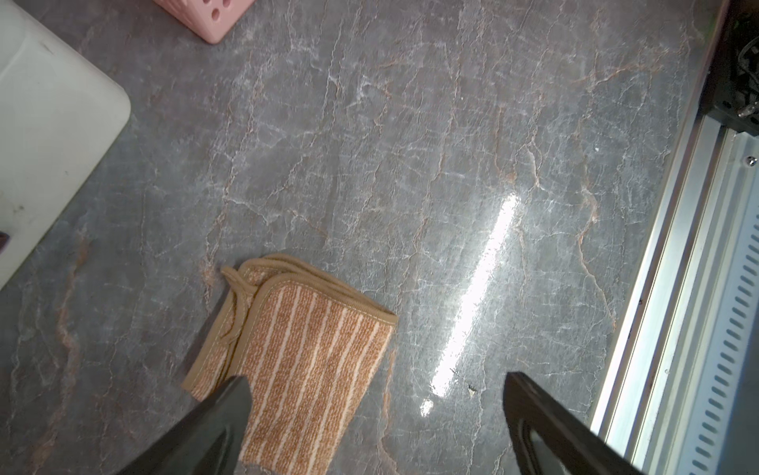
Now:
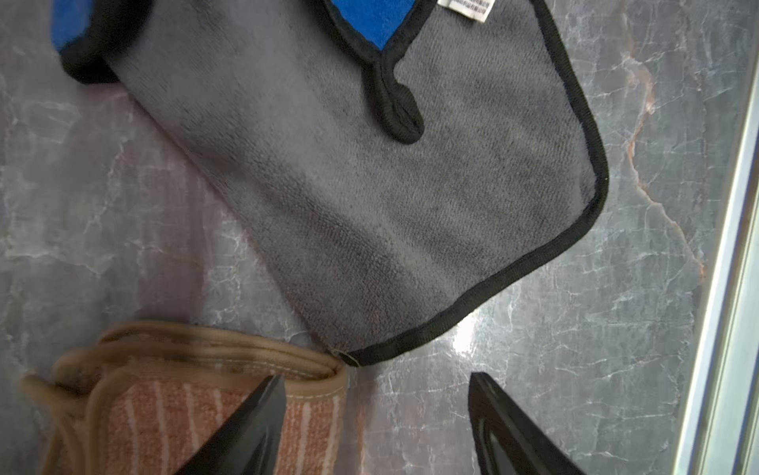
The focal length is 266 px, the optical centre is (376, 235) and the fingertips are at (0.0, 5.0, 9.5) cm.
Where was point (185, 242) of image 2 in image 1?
[321, 219]
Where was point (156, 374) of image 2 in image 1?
[302, 283]
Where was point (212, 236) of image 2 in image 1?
[336, 220]
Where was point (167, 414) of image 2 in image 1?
[298, 308]
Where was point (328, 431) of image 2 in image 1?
[381, 346]
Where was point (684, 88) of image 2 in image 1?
[614, 214]
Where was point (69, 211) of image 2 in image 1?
[263, 184]
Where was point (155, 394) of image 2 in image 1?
[296, 293]
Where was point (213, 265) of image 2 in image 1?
[332, 236]
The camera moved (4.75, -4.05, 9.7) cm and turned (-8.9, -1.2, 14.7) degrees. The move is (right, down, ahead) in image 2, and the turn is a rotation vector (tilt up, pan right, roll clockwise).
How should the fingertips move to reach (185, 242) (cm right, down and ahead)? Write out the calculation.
In image 1: (321, 219)
Lens distortion: small
Without the rotation = (321, 219) rotated by (8.9, 1.2, -14.7) degrees = (318, 192)
Parallax in x = 318 - 185 = 133 px
Pixels from centre = 318 - 376 = -58 px
Depth = (focal length * move right - pixels from centre * move ahead) / parallax = (266 * 4.75 - (-58) * 9.7) / 133 = (1263.5 - (-562.6)) / 133 = 1826.1 / 133 = 13.7 cm
Right of the camera = (x - centre x) * depth / focal length = (185 - 376) * 13.7 / 266 = -9.8 cm
Down from the camera = (y - centre y) * depth / focal length = (242 - 235) * 13.7 / 266 = 0.4 cm
From the fingertips = (right, down, depth) - fingertips = (-9.8, 0.4, 13.7) - (0.0, 5.0, 9.5) = (-9.8, -4.6, 4.2) cm
Would closing now pinch that exact spot? no
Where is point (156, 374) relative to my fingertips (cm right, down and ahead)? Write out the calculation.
In image 1: (302, 283)
Lens distortion: small
Without the rotation = (302, 283) rotated by (8.9, 1.2, -14.7) degrees = (318, 257)
Parallax in x = 318 - 156 = 162 px
Pixels from centre = 318 - 376 = -58 px
Depth = (focal length * move right - pixels from centre * move ahead) / parallax = (266 * 4.75 - (-58) * 9.7) / 162 = (1263.5 - (-562.6)) / 162 = 1826.1 / 162 = 11.3 cm
Right of the camera ≈ -9.4 cm
Down from the camera ≈ 5.5 cm
From the fingertips = (right, down, depth) - fingertips = (-9.4, 5.5, 11.3) - (0.0, 5.0, 9.5) = (-9.4, 0.5, 1.8) cm
Would closing now pinch that exact spot? no
